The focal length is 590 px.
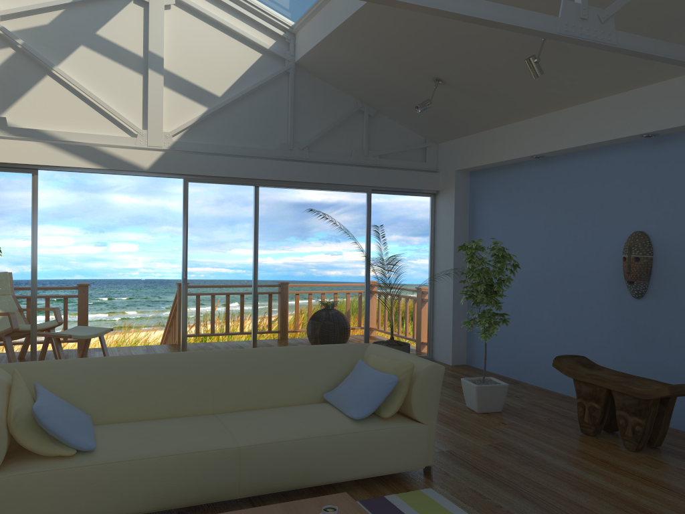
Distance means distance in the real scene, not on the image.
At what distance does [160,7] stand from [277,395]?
4056 mm

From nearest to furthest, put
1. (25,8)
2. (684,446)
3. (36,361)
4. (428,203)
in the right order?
(36,361), (684,446), (25,8), (428,203)

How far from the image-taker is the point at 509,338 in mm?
6113

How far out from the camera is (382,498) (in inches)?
121

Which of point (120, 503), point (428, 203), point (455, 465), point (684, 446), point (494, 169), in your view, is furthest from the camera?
point (428, 203)

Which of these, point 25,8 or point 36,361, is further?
point 25,8

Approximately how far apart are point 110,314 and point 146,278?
980 millimetres

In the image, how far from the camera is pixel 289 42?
6213 mm

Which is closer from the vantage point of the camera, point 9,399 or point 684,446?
point 9,399

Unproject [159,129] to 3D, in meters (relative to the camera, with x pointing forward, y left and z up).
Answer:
(5.69, 1.75, 1.22)

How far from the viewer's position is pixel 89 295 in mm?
11575

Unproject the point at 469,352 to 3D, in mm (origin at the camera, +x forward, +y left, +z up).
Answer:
(6723, -1444, -1080)

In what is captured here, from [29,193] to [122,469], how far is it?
3.57m

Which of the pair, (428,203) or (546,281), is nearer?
(546,281)

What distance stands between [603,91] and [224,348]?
13.7ft

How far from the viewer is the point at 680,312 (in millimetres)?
4381

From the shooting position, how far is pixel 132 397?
329cm

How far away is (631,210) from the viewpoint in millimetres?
4777

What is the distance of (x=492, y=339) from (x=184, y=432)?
4135 mm

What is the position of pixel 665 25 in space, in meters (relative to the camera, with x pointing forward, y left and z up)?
(3.75, -2.05, 1.46)

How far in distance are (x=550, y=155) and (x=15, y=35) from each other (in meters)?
4.92

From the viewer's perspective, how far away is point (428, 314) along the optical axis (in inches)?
278

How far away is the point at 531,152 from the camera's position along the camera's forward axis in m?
5.55
